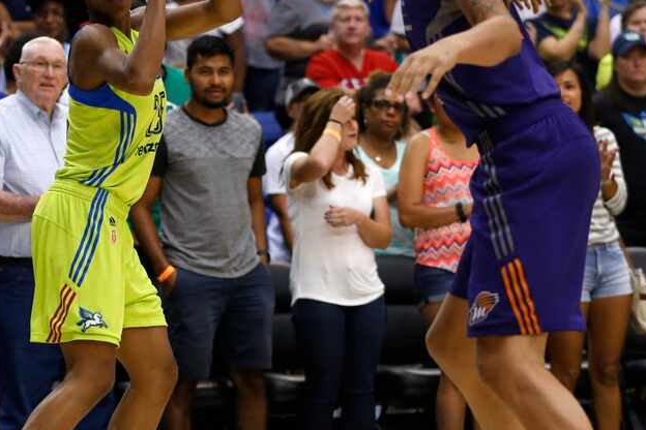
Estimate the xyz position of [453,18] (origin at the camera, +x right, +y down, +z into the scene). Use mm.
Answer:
(417, -628, 8571)

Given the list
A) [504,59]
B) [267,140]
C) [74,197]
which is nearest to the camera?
[504,59]

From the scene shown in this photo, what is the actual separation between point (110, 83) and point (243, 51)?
10.8m

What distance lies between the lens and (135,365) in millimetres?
9784

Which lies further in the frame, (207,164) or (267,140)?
(267,140)

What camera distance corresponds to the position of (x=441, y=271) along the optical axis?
14412 millimetres

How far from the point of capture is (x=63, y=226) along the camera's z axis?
31.8 feet

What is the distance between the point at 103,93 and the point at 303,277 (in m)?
4.81

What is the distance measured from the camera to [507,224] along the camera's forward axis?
8430 mm

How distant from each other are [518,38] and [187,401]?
568 cm

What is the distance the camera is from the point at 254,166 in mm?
14582

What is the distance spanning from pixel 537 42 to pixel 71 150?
10826 millimetres

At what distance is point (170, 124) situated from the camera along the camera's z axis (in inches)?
548

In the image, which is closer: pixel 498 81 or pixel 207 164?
pixel 498 81

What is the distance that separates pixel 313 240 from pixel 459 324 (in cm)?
523

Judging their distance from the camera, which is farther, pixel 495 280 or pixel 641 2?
pixel 641 2

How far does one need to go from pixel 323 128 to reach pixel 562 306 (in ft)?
20.8

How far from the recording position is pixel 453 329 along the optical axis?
9011 mm

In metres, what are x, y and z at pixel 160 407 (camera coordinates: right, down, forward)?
(-0.59, 0.70, 9.82)

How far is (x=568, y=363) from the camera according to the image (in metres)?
14.4

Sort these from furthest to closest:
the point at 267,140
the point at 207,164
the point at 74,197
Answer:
the point at 267,140, the point at 207,164, the point at 74,197

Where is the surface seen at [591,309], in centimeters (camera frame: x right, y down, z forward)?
(148, 52, 1479)

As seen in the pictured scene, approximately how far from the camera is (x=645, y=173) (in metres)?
17.2
